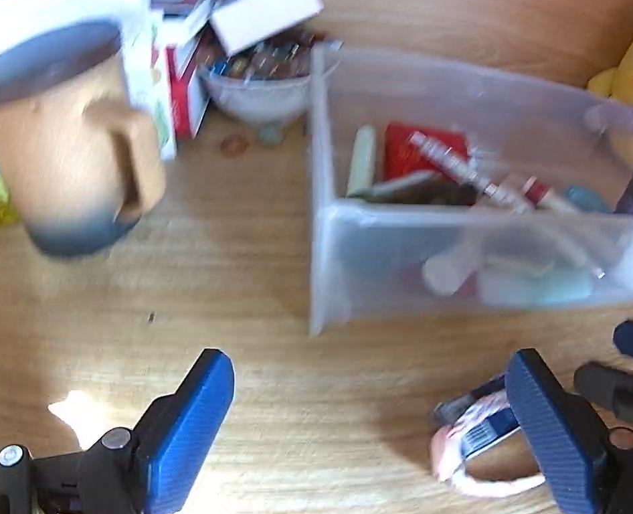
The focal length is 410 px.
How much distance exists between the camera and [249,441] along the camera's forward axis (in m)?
0.157

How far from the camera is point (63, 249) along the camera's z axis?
8.00 inches

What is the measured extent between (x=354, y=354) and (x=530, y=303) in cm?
10.0

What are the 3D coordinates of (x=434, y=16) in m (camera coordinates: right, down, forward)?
(0.101, -0.218, 0.315)

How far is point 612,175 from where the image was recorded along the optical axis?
278 millimetres

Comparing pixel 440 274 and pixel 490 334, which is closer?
pixel 440 274

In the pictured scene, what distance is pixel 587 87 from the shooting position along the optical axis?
35.8 cm

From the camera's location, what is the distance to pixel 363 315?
0.196 metres

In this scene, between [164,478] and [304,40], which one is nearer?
[164,478]

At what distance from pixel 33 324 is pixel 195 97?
18.8 centimetres

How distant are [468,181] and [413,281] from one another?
0.307 feet

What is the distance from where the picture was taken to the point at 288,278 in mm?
216

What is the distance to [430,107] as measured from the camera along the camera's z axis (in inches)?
10.65

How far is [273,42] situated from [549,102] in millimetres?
216

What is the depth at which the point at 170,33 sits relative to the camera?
0.729 ft

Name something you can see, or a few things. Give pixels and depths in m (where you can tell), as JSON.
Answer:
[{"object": "clear plastic bin", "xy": [504, 275]}, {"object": "small pink-and-blue packet", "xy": [471, 442], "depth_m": 0.148}, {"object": "tan mug", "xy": [63, 148], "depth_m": 0.161}]

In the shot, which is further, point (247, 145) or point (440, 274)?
point (247, 145)

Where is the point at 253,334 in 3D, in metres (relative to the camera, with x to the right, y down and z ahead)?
(-0.030, 0.037, 0.192)
